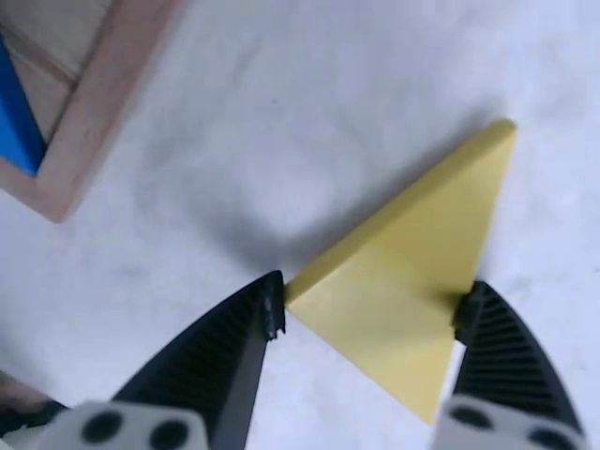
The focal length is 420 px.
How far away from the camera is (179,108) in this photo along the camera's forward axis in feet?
0.38

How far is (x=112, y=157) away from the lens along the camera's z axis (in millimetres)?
124

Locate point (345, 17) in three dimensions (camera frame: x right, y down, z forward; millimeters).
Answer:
(9, -49, 100)

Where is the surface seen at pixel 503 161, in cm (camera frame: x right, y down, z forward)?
(5.0, -1.6, 10.9)

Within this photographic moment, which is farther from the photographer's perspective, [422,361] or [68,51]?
[422,361]

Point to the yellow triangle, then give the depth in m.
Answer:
[403, 281], 0.124 m

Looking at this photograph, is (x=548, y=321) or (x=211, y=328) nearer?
(x=211, y=328)

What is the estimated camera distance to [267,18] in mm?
101

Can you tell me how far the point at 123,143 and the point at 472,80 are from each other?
95 millimetres

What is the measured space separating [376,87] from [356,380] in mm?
105

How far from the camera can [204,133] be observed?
0.12m

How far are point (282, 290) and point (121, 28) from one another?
0.08 m

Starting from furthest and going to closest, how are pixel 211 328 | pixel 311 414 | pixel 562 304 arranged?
pixel 311 414 → pixel 562 304 → pixel 211 328

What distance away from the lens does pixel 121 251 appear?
13.7cm

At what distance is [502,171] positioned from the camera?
110 mm

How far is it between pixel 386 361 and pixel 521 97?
0.09m

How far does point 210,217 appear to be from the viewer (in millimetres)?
128

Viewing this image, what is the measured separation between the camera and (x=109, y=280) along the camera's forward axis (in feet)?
0.47
